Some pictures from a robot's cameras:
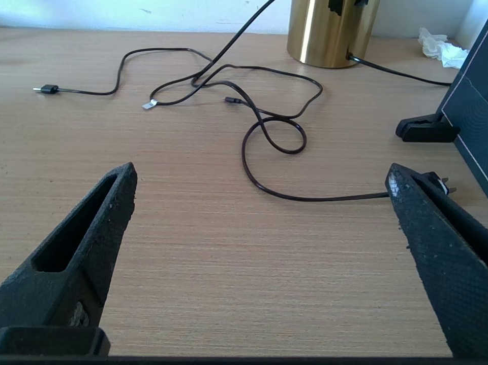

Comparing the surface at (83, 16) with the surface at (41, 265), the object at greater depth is the surface at (83, 16).
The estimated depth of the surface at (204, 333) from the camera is 22 cm.
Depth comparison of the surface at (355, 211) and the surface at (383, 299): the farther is the surface at (355, 211).
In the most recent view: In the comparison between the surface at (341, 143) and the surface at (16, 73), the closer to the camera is the surface at (341, 143).
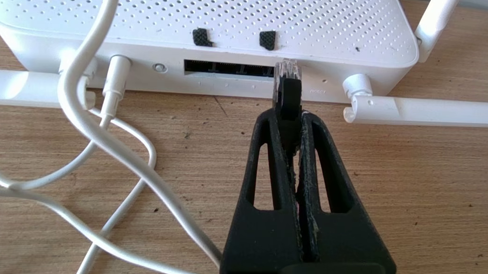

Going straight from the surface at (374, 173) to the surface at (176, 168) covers 10 cm.
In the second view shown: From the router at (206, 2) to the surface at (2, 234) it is 13 cm.
